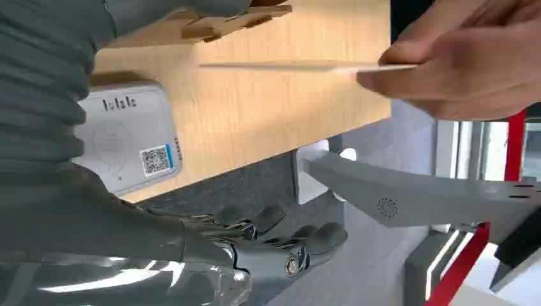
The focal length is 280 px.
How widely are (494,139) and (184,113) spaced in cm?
407.7

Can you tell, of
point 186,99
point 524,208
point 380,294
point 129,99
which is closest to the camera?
point 129,99

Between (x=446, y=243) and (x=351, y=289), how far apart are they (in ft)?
5.027

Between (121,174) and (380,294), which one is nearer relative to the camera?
(121,174)

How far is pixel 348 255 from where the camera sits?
201.1 centimetres

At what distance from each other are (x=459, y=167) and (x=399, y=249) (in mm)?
1321

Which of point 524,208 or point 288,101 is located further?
point 524,208

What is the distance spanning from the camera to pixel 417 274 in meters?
2.664

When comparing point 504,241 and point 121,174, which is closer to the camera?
point 121,174

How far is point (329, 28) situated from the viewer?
0.407 meters

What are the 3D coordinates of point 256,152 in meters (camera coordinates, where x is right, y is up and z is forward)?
(-0.018, 0.004, 0.343)

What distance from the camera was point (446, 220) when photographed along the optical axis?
1001 millimetres

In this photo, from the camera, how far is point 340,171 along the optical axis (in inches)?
51.81

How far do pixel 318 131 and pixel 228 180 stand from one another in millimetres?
844

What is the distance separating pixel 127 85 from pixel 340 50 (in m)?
0.328

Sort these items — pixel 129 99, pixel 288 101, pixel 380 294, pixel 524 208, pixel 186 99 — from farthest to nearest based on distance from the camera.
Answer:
pixel 380 294
pixel 524 208
pixel 288 101
pixel 186 99
pixel 129 99

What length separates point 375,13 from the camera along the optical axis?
1.595ft

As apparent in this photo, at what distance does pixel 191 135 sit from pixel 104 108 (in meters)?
0.090

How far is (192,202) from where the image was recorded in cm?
110.3

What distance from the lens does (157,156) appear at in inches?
9.14

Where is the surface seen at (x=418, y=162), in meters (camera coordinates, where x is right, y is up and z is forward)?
(1.454, -0.073, 2.704)

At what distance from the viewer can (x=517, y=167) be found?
112.2 centimetres

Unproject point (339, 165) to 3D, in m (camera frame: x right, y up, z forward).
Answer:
(0.339, -0.053, 1.378)
